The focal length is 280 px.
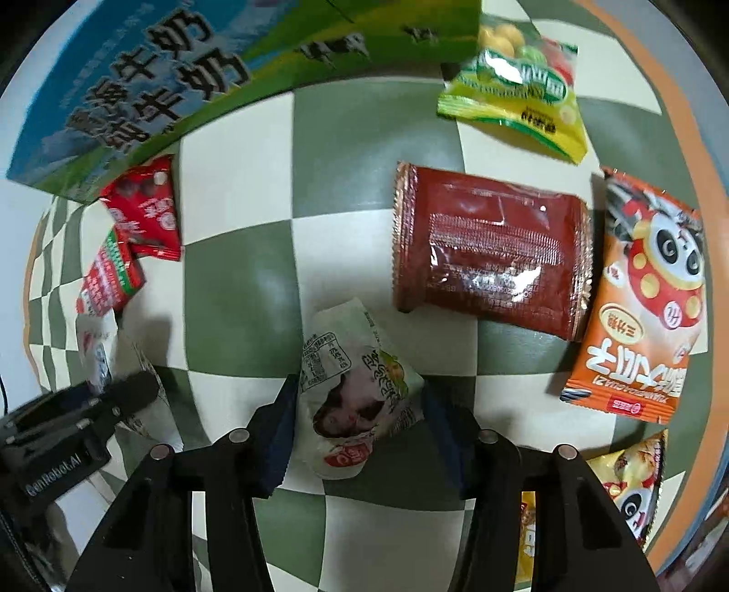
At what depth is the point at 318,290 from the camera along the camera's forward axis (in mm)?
121

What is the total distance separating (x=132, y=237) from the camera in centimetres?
13.9

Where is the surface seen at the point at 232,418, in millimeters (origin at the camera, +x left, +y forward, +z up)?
(72, 135, -61)

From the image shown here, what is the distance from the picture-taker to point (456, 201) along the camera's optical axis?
0.104m

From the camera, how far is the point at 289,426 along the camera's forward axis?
0.306 feet

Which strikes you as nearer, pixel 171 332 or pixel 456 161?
pixel 456 161

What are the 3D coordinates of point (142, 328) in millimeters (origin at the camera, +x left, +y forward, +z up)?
(149, 148, -14)

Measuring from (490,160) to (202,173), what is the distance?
153mm

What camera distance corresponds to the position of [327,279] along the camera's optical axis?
0.120m

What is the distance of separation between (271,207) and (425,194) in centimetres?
7.0

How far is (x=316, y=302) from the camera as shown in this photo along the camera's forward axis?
0.122 metres

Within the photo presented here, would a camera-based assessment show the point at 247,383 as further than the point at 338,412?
Yes

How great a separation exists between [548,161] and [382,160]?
0.080 meters

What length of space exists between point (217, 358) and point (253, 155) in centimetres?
10.8

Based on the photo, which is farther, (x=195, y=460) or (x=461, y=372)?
(x=461, y=372)

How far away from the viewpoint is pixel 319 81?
0.380ft

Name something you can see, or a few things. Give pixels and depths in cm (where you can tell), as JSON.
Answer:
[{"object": "green candy bag", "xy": [515, 86]}, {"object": "brown sachet", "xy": [490, 246], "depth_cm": 10.2}, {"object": "orange panda bag", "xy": [646, 296]}, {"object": "white pouch", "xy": [356, 391], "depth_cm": 10.3}]

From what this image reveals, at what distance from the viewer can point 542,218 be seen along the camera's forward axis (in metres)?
0.096
